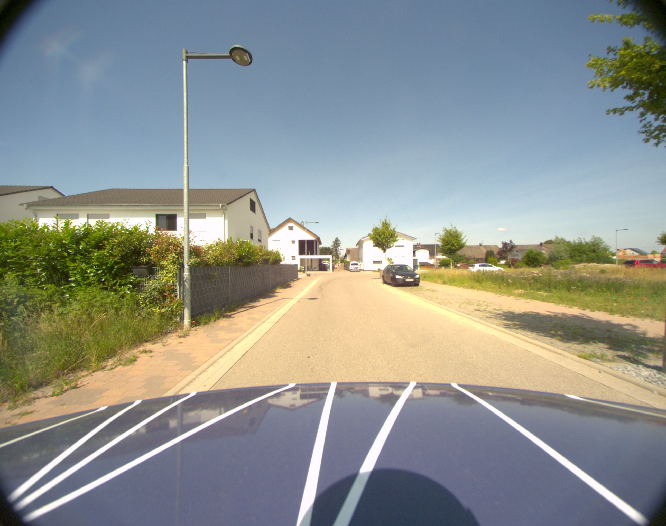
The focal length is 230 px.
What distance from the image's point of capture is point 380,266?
42.1 metres

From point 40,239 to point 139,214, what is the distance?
14108 mm

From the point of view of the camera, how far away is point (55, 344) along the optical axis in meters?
3.54

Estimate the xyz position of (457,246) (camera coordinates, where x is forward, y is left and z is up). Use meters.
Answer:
(29.70, -15.67, 2.45)

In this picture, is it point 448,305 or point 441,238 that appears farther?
point 441,238

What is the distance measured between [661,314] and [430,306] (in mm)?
5751

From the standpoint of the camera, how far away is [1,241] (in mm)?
5066

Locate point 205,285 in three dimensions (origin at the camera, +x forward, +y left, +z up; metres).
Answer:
(6.59, 3.63, -0.56)

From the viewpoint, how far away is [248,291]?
984cm

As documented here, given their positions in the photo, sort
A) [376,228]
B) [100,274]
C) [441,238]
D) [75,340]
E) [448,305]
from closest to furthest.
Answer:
1. [75,340]
2. [100,274]
3. [448,305]
4. [376,228]
5. [441,238]

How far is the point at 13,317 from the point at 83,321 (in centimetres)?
131

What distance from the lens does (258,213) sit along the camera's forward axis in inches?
1011

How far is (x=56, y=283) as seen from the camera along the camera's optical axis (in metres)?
5.12

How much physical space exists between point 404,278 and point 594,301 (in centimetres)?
801

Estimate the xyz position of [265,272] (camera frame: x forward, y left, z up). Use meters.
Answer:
(12.11, 3.57, -0.34)

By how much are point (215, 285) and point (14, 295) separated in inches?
143

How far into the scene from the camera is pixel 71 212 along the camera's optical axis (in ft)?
56.4

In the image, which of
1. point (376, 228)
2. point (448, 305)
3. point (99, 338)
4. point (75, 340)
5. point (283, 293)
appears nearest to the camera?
point (75, 340)

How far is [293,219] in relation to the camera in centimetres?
4183

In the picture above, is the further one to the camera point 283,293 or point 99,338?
point 283,293

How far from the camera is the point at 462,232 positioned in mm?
30324

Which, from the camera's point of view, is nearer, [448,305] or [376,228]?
[448,305]

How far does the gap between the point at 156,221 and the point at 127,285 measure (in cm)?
1565
